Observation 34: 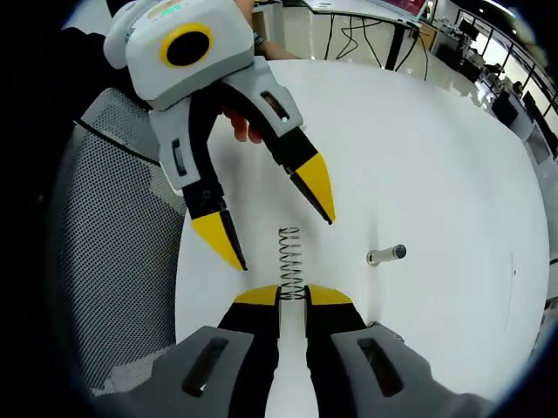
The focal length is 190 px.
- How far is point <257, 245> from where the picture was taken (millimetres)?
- 187 mm
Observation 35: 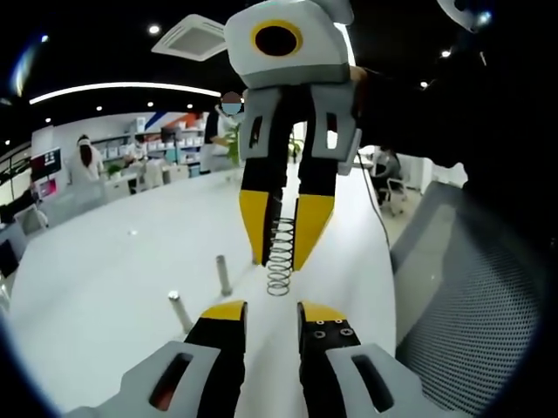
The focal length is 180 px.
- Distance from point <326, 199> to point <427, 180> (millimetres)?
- 5043 mm
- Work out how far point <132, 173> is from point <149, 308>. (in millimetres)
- 2826 mm
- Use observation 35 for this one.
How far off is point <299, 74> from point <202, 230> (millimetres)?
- 389 mm
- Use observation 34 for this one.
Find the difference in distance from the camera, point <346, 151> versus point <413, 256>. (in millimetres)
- 54 mm
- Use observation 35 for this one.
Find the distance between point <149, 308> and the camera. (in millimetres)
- 178 mm
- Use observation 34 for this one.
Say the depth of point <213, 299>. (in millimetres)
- 168 mm
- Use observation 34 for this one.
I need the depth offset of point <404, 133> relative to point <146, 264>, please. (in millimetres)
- 55 mm
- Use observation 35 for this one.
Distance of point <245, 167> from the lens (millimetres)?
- 120 mm
